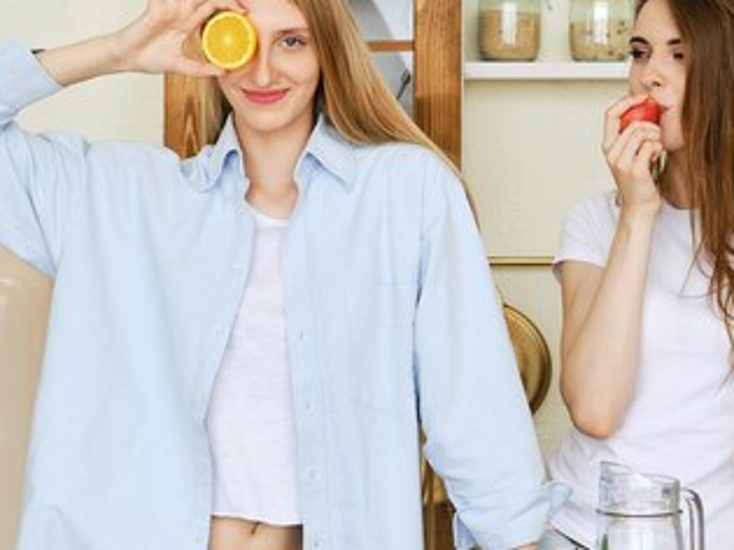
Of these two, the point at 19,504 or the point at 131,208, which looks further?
the point at 19,504

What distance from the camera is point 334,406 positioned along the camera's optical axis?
7.49 feet

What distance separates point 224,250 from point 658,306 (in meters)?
0.56

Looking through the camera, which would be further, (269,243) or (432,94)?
(432,94)

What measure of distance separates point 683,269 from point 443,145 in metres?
0.81

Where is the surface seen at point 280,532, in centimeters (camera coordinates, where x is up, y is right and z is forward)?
(-29, -10, 234)

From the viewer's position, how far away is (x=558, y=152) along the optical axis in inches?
141

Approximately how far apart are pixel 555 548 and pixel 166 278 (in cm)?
57

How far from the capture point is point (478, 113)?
357cm

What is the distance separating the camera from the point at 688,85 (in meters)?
2.54

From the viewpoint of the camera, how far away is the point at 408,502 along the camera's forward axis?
2312mm

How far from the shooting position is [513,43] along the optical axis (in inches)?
134

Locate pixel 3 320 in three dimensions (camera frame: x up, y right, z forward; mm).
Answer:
(-70, -558, 3217)

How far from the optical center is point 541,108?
3572 mm

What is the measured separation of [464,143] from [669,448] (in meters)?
1.21

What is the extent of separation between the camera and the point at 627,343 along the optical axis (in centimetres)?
245

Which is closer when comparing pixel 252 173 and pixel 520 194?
pixel 252 173

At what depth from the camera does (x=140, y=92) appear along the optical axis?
361cm

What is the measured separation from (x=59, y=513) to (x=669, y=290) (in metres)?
0.79

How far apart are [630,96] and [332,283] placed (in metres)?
0.52

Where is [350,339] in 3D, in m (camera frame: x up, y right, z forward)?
(-0.07, -0.02, 2.31)
